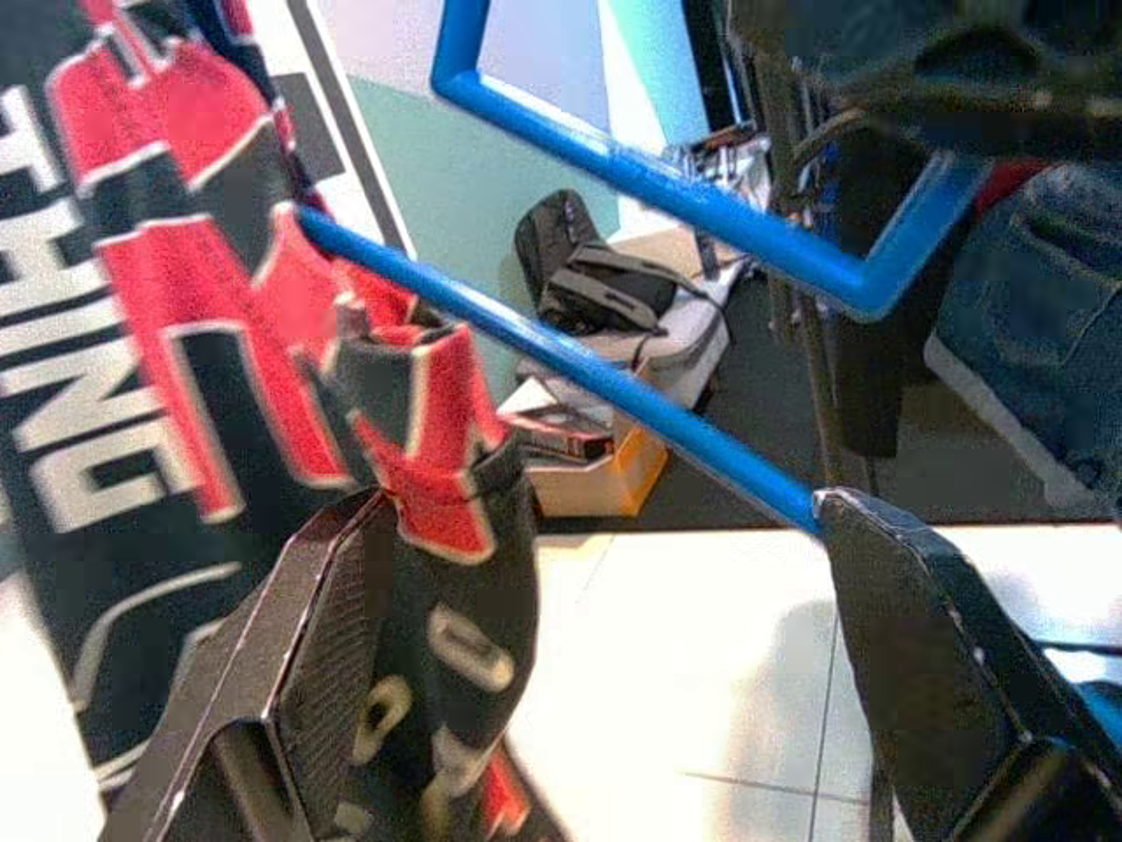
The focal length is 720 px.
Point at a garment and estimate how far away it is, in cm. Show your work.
Pixel: (1026, 341)
Endpoints: (1023, 186), (1023, 458)
Span in the image = 458 - 186 = 272 px
Real span ≈ 24.7 cm
Distance = focal length * real span / span in the image = 720 * 24.7 / 272 = 65.4 cm
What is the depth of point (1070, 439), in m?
0.63
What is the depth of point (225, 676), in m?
0.07
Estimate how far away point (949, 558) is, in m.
0.08
